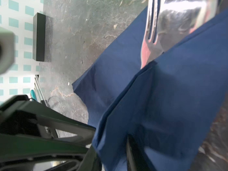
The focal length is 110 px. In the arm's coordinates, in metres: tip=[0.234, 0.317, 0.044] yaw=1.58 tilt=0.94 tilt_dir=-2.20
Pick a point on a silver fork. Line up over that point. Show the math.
Silver fork: pixel (151, 20)
Where the gripper would land: (134, 131)
Gap right in the picture ≈ 0.023 m
Gap up in the picture ≈ 0.102 m
Picture right, in the arm's axes = (cos(yaw), sin(yaw)) = (cos(1.58), sin(1.58)) = (-0.009, 1.000)
Picture up, in the arm's axes = (-sin(yaw), cos(yaw)) = (-1.000, -0.009)
Move = gap right × picture right + gap up × picture up = 0.023 × (-0.009, 1.000) + 0.102 × (-1.000, -0.009) = (-0.102, 0.022) m
Goal = tip + move = (0.234, 0.317) + (-0.102, 0.022) = (0.132, 0.339) m
Length of the move = √((-0.102)² + 0.022²) = 0.104 m
Lined up to begin with (within 0.02 m)? 0.104 ≥ 0.02, so no
